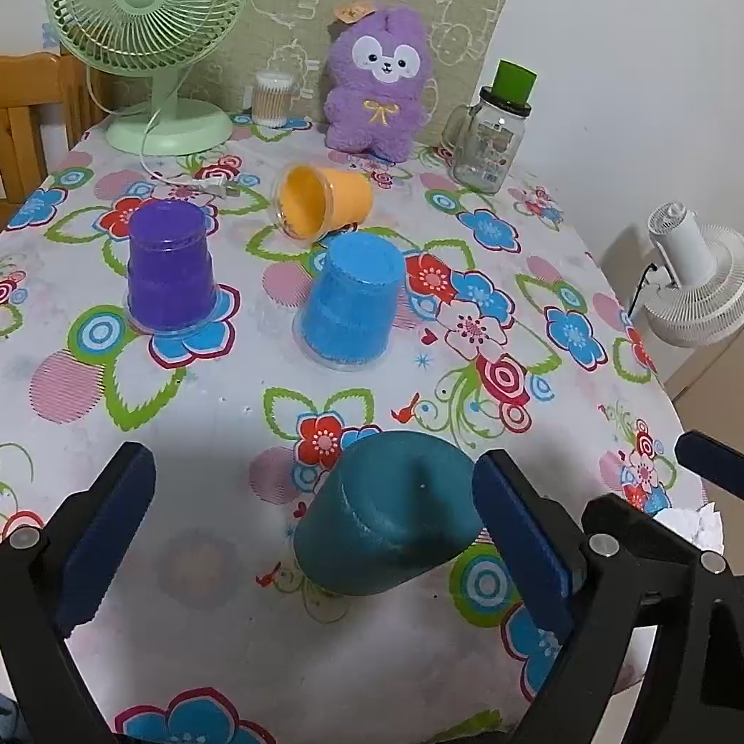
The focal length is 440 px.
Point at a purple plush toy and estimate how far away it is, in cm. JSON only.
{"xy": [379, 62], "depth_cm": 48.9}
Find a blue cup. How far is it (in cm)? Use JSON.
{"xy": [348, 314], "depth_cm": 28.3}
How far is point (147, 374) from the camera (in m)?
0.286
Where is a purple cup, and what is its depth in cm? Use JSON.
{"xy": [169, 262], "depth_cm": 27.2}
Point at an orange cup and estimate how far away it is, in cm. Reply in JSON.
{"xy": [340, 191], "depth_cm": 37.6}
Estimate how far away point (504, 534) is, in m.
0.092
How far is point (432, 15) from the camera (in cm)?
49.9
